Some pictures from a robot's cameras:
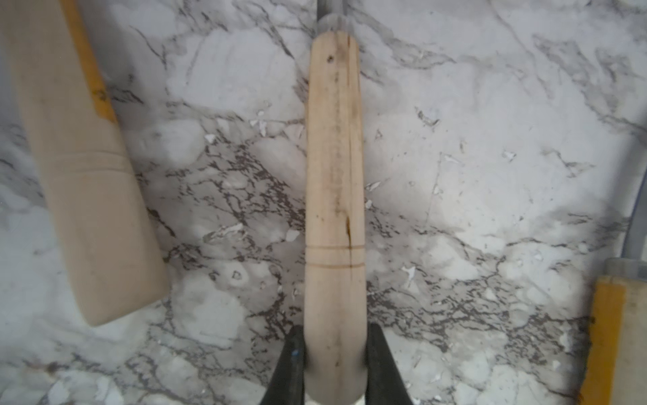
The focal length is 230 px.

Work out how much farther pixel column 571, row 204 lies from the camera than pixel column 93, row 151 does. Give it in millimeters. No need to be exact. 41 mm
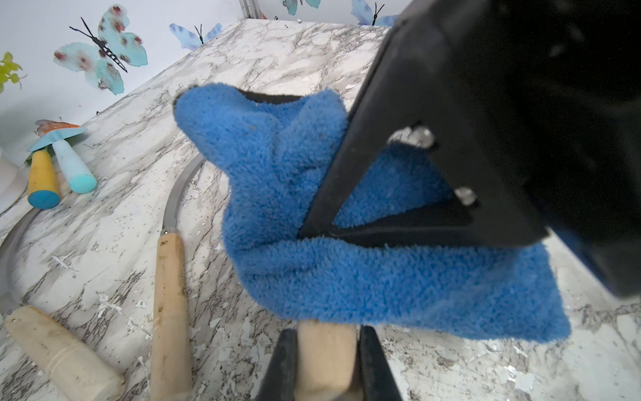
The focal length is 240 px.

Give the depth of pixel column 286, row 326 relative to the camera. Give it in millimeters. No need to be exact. 186 mm
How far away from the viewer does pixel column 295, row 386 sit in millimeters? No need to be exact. 75 mm
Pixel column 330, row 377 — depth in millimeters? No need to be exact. 73 mm
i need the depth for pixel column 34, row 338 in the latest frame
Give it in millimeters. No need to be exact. 183 mm
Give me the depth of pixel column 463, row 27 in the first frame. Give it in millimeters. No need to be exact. 118 mm
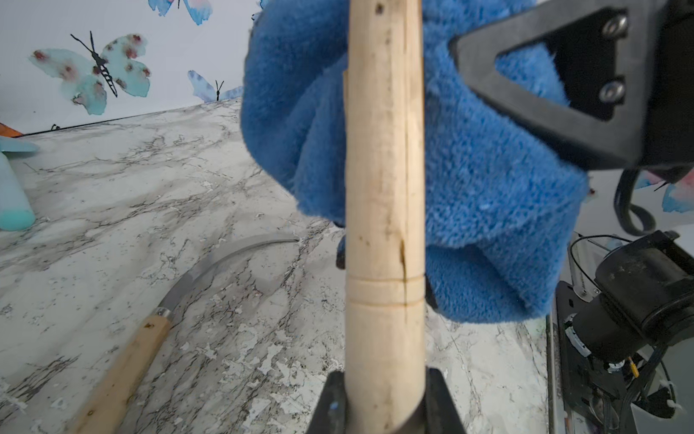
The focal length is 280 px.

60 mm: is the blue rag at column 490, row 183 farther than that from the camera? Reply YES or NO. YES
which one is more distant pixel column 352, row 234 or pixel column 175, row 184 pixel column 175, row 184
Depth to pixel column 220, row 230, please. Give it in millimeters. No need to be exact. 362 mm
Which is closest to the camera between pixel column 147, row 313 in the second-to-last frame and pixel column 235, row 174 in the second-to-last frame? pixel column 235, row 174 in the second-to-last frame
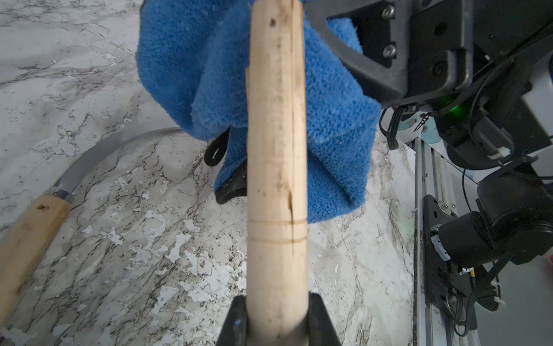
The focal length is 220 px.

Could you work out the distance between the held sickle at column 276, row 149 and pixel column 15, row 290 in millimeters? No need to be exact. 185 mm
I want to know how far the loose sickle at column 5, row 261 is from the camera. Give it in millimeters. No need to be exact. 130 mm
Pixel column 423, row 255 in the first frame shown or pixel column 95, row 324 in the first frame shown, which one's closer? pixel column 95, row 324 in the first frame shown
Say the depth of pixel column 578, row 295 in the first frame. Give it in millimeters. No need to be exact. 118 mm
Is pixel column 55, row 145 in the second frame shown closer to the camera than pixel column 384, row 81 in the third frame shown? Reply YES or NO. NO
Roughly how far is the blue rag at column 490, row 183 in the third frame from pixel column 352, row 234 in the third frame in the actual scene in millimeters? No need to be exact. 48 mm
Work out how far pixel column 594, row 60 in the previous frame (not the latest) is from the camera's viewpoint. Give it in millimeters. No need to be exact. 89 mm
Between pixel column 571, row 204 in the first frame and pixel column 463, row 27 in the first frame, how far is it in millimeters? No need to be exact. 104 mm
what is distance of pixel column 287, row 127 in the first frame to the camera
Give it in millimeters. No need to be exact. 103 mm
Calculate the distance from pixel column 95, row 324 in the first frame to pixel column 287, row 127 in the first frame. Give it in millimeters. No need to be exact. 96 mm
